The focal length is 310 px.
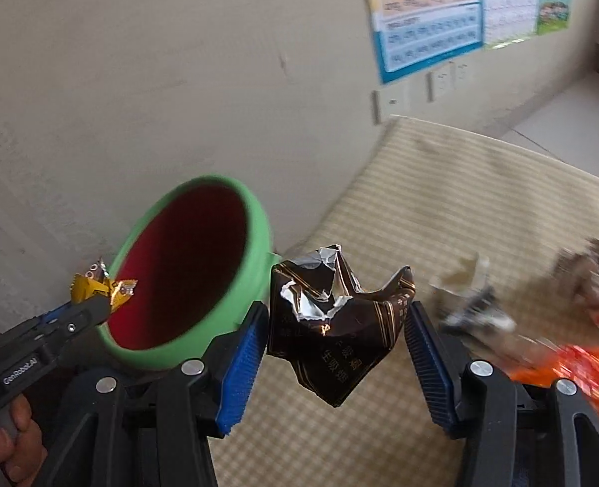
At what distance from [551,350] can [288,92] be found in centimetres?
53.2

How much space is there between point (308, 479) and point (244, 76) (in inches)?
20.91

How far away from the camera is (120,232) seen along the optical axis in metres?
0.513

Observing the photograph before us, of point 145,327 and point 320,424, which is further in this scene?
point 145,327

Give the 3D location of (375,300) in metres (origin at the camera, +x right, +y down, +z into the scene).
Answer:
(0.026, 0.020, 0.101)

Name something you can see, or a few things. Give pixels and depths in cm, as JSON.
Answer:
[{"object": "brown wrapper", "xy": [340, 322], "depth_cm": 9.8}]

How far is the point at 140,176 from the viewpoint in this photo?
1.538ft

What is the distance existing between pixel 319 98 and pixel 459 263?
427 mm

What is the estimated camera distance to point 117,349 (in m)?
0.255

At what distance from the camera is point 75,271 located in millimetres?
502

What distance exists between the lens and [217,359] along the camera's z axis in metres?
0.085

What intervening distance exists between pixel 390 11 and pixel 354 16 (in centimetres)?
9.0

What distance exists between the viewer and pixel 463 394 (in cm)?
6.5

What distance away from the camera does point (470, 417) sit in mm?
57

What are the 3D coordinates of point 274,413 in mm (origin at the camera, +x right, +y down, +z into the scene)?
(-24, 139, 224)

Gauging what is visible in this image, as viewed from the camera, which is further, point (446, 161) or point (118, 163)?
point (118, 163)

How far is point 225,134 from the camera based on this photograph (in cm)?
50.1

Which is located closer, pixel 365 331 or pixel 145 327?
pixel 365 331
